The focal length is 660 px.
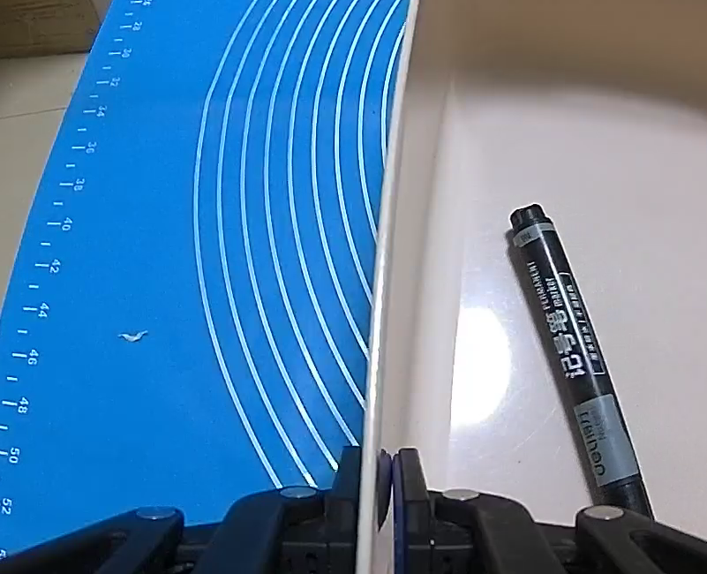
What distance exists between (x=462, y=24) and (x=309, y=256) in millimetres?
113

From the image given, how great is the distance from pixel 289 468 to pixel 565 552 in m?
0.140

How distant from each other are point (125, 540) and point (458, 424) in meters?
0.155

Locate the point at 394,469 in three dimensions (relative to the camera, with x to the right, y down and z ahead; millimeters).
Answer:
(7, 34, 120)

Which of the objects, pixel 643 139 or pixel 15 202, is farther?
pixel 15 202

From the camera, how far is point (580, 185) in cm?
26.2

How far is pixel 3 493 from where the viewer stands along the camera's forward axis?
21.1 centimetres

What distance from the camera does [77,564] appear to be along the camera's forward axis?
0.245 feet

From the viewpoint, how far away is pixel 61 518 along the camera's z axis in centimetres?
20.7

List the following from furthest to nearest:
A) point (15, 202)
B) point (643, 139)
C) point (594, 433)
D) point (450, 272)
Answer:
point (15, 202)
point (643, 139)
point (450, 272)
point (594, 433)

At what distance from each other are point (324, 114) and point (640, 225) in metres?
0.142

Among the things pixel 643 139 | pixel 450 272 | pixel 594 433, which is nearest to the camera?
pixel 594 433

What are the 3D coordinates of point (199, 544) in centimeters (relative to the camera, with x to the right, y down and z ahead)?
(-2.3, 3.7, 8.9)

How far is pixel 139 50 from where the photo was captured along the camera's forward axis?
30.0 centimetres

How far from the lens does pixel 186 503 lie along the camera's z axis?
0.210m

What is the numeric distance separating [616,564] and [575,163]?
222mm

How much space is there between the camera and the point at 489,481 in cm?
21.0

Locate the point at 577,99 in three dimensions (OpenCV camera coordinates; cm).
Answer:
(10.1, -8.6, 27.9)

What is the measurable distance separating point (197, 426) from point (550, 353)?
12.8 centimetres

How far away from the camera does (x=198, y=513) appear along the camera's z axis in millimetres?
208

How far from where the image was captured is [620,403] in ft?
0.721

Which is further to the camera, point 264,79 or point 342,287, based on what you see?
point 264,79

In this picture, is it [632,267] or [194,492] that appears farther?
[632,267]
